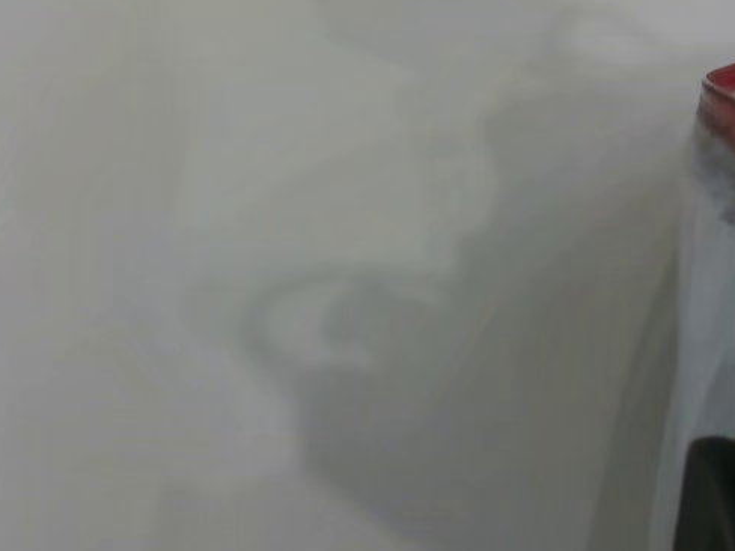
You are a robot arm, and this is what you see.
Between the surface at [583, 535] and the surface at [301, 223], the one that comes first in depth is the surface at [583, 535].
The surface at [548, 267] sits twenty-eight centimetres from the camera.
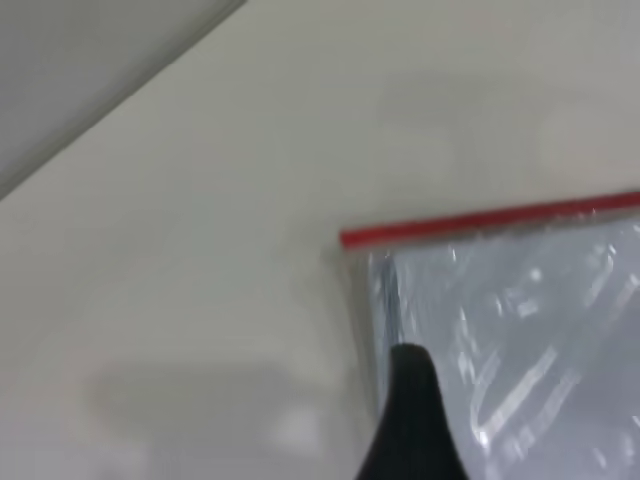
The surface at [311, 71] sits thirty-three centimetres from the camera.
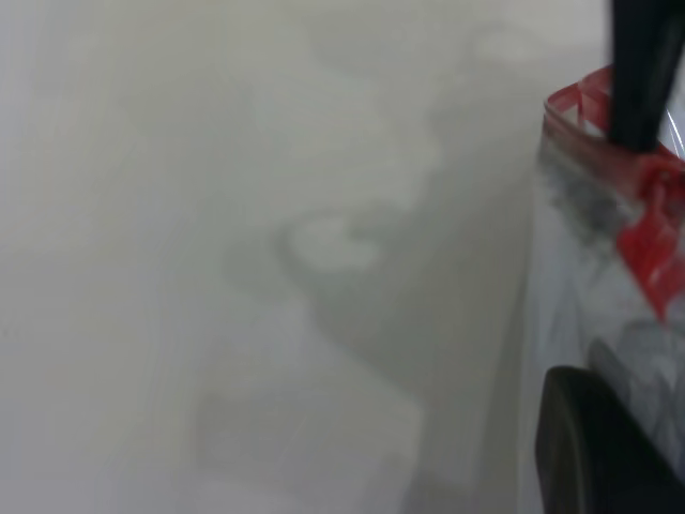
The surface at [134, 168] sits twenty-eight centimetres from the camera.
